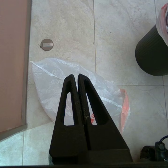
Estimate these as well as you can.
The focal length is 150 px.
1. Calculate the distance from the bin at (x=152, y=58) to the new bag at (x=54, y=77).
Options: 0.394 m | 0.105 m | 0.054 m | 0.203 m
0.394 m
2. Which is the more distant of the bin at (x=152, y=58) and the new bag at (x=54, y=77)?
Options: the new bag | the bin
the bin
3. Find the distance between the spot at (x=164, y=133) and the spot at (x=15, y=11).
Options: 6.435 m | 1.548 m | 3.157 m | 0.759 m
0.759 m
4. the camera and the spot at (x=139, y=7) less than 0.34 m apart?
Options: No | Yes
No
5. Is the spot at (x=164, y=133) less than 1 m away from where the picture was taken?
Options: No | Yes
Yes
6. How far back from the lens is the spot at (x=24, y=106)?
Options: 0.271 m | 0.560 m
0.560 m
